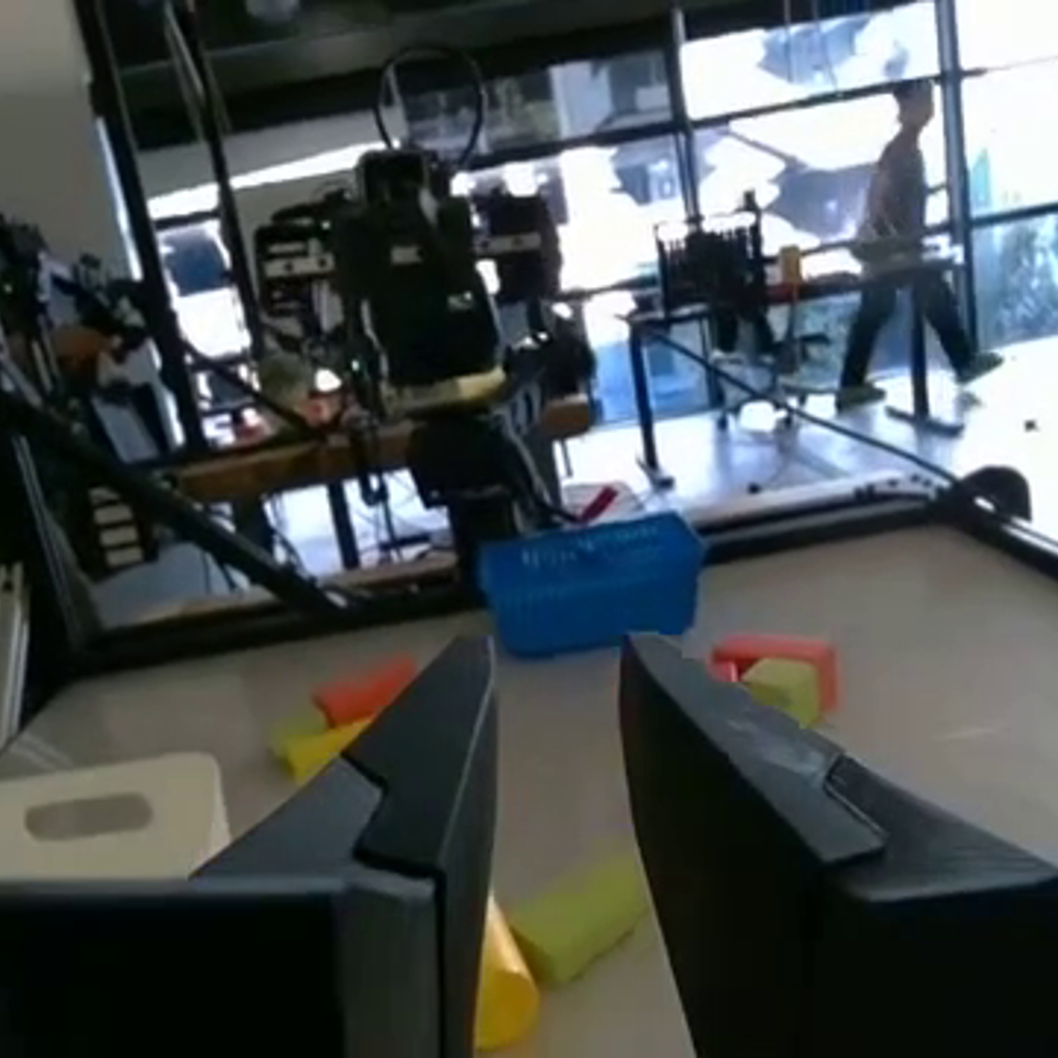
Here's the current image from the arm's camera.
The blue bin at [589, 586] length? 0.140 m.
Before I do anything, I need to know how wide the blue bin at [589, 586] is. 0.086 m.
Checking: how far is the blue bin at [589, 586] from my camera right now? 0.621 m.
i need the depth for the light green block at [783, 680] 0.481 m.
